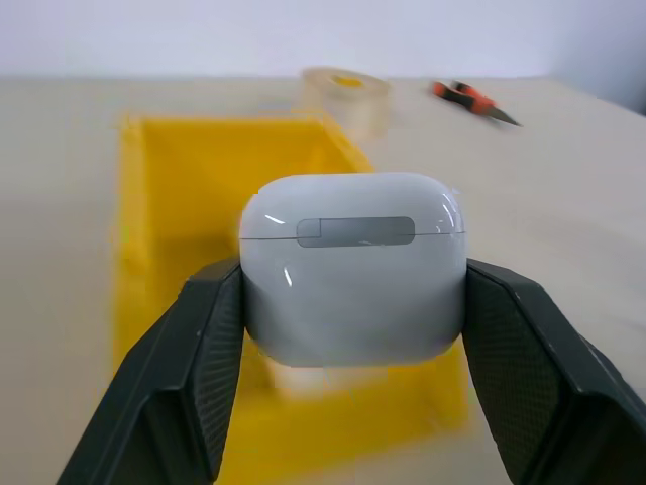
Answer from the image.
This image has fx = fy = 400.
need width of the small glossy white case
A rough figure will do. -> About 5 cm.
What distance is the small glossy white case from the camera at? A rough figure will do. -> About 9 cm.
